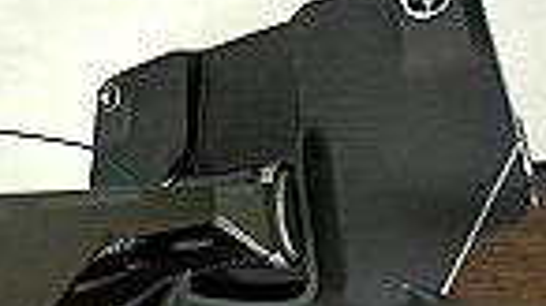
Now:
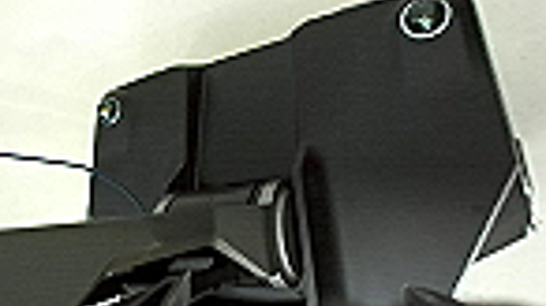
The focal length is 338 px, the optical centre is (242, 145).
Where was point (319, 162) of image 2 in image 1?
[320, 143]
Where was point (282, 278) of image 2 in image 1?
[282, 255]
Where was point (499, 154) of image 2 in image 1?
[499, 132]
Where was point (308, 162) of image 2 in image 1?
[308, 143]
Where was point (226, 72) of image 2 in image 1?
[225, 57]
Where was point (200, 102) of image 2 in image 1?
[199, 87]
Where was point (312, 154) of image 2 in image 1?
[312, 135]
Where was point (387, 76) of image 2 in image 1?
[387, 56]
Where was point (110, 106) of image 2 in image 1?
[110, 91]
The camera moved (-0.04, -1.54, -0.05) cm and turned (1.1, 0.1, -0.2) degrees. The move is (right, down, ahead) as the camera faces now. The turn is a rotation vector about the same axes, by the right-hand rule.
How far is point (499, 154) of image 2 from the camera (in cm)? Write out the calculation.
Match in image 1: (499, 132)
Lens distortion: small
Without the rotation = (499, 132) rotated by (-1.1, -0.1, 0.2) degrees = (498, 139)
Parallax in y = 139 − 154 = -15 px
Pixels from centre = 139 − 145 = -6 px
Depth = (focal length × move down − pixels from centre × move ahead) / parallax = (338 × (-1.54) − (-6) × (-0.05)) / (-15) = (-520.52 − 0.3) / (-15) = -520.82 / (-15) = 34.7 cm
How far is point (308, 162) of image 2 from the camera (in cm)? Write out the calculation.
Match in image 1: (308, 143)
Lens distortion: small
Without the rotation = (308, 143) rotated by (-1.1, -0.1, 0.2) degrees = (307, 150)
Parallax in y = 150 − 162 = -12 px
Pixels from centre = 150 − 145 = 5 px
Depth = (focal length × move down − pixels from centre × move ahead) / parallax = (338 × (-1.54) − 5 × (-0.05)) / (-12) = (-520.52 − (-0.25)) / (-12) = -520.27 / (-12) = 43.4 cm
